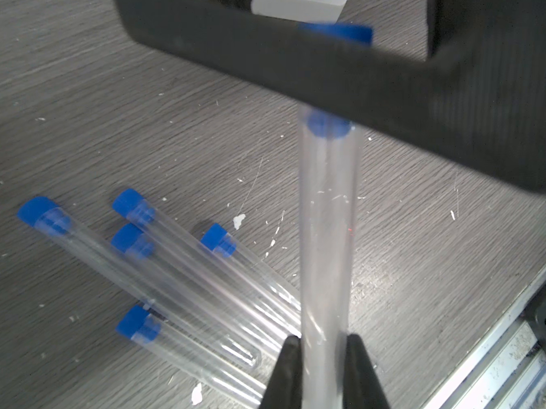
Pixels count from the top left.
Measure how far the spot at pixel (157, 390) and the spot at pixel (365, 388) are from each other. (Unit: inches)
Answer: Close to 6.3 in.
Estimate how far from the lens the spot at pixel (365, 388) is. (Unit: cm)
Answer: Somewhere near 6.7 cm.
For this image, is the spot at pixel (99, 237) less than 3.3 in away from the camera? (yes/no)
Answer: No
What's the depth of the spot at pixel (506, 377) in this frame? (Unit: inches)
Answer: It's roughly 8.4 in from the lens.
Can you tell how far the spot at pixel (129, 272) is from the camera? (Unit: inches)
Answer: Estimated at 7.3 in.
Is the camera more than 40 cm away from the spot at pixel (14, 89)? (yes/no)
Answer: No
